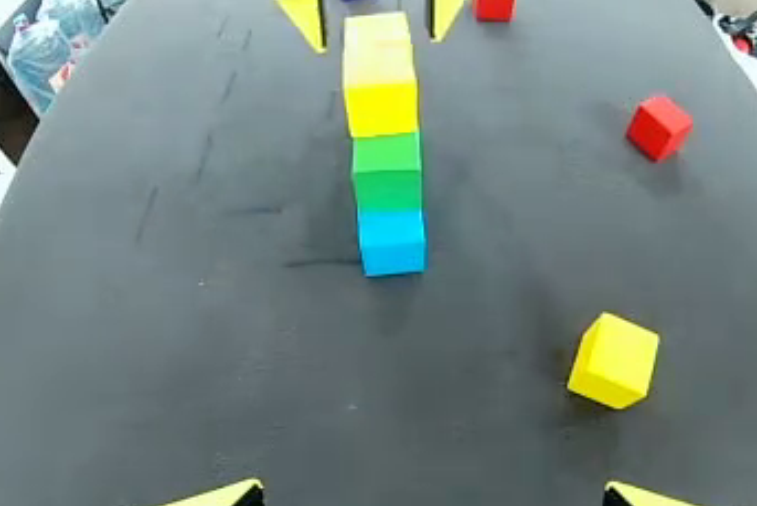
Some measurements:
**Question:** Is the breadth of the blue cube at x=389, y=233 smaller than 0.06 metres? Yes or no?
**Answer:** Yes

**Question:** will need to grip the green cube at x=382, y=160, how wide is it
Answer in a sentence.
**Answer:** That'd be about 0.028 metres.

**Question:** How far does the camera sit from the yellow cube at x=614, y=365? Answer in a sentence.
**Answer:** That's 0.192 metres.

